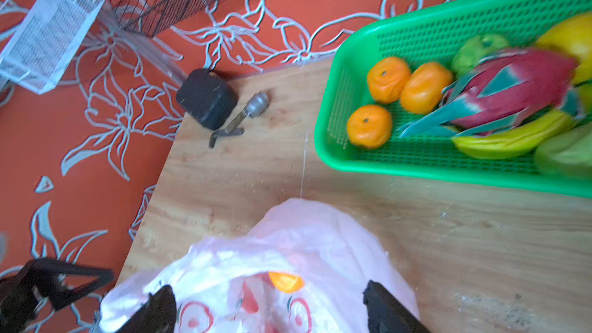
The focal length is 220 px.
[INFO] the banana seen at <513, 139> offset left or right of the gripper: right 31 cm
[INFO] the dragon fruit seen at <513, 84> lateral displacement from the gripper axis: right 28 cm
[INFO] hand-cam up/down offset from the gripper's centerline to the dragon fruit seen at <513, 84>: up 5 cm
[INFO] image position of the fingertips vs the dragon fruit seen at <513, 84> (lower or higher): lower
